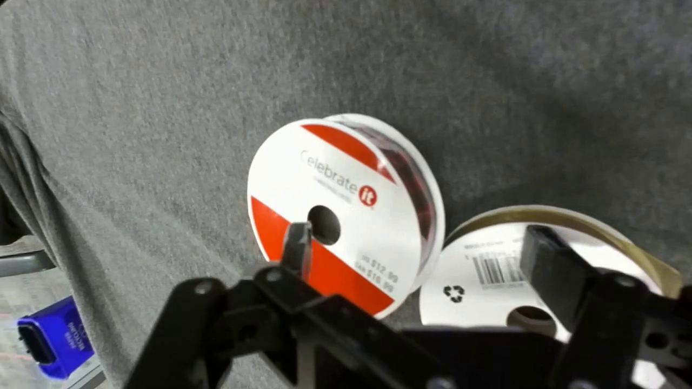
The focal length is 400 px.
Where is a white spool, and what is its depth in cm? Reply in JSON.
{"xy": [323, 168], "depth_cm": 17.3}
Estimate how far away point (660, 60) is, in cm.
14.3
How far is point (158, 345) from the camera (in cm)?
8.7
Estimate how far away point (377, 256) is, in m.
0.174
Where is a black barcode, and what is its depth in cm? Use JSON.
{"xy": [496, 265], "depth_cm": 17.3}
